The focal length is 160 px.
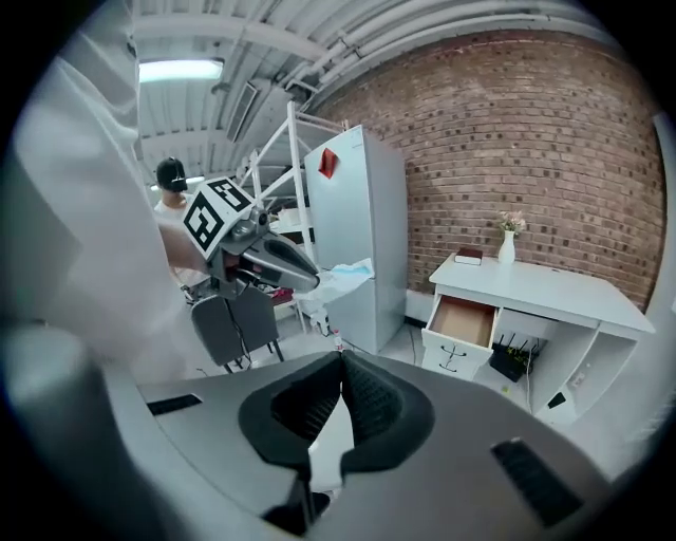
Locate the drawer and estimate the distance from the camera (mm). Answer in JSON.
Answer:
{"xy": [462, 319], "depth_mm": 760}

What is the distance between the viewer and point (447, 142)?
35.25 inches

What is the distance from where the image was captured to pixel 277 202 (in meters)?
2.201

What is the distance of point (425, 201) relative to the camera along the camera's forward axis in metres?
1.200

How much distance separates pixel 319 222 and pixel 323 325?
1.047 metres

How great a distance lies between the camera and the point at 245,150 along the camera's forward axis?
305.7cm

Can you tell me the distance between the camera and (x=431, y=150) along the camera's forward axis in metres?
1.005

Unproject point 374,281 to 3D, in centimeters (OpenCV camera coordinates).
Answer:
(24.5, 6.4, 103.9)

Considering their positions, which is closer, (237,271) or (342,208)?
(237,271)

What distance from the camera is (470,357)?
1.883ft

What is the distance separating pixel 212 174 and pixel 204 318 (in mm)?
5347

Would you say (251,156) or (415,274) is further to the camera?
(251,156)

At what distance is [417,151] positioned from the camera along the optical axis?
1083mm

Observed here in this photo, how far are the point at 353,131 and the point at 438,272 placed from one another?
0.952 m

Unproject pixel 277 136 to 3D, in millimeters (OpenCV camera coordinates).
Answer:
(-568, -1283, 1212)

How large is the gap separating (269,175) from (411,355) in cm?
297.4

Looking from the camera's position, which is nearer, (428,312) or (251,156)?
(428,312)

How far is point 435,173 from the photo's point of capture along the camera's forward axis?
1.057 m
